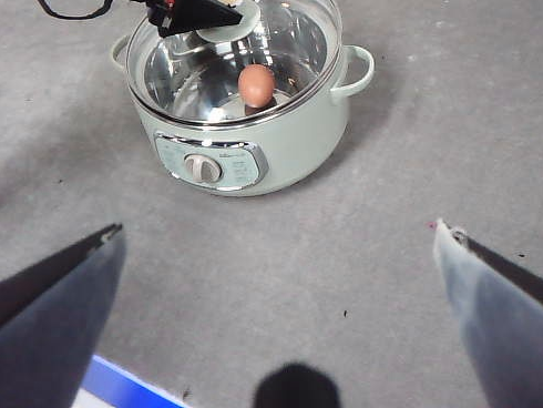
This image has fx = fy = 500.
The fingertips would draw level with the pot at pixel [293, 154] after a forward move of 36.6cm.
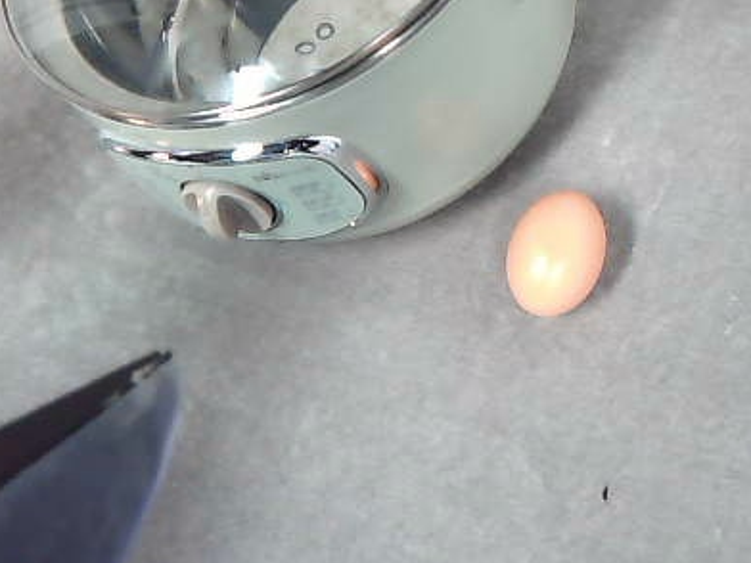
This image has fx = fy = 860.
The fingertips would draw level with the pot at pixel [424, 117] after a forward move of 22.8cm.
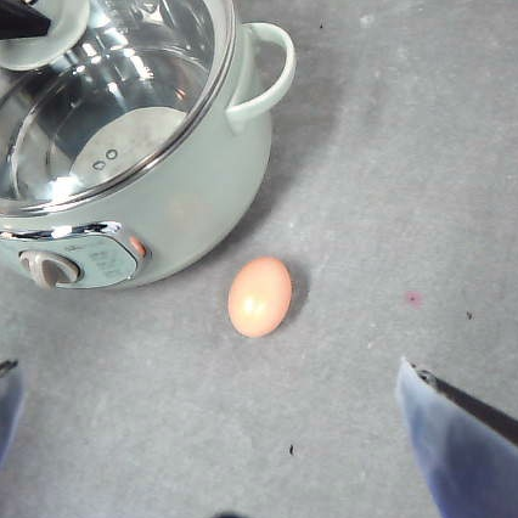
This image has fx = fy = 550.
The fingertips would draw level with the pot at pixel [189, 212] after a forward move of 23.5cm.
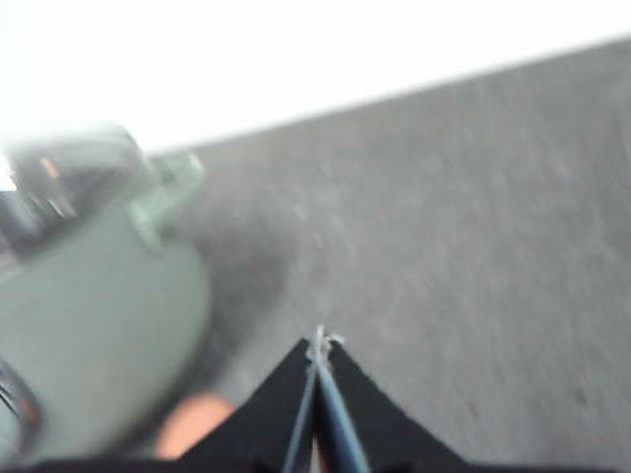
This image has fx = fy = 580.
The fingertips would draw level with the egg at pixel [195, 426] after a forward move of 12.1cm.
